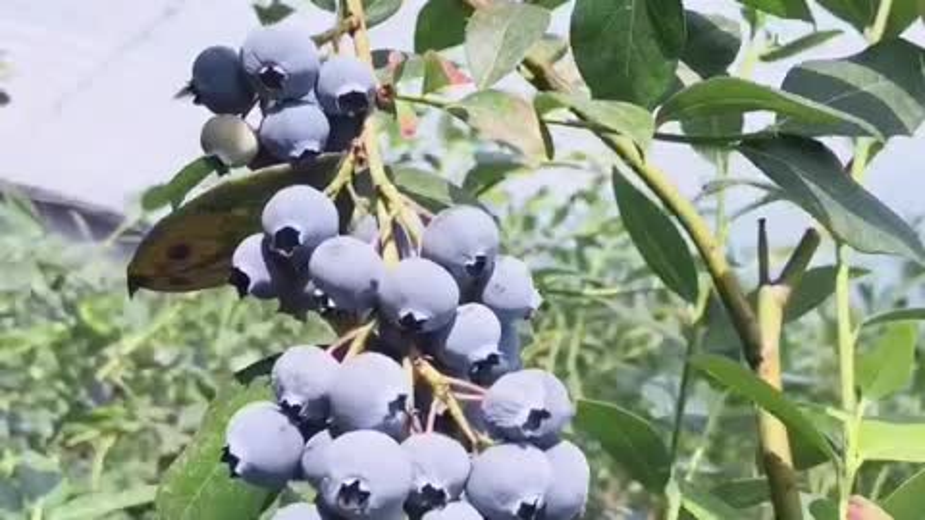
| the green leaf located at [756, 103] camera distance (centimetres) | 63 |
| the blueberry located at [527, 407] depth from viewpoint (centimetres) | 54 |
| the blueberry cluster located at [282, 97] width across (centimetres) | 4 |
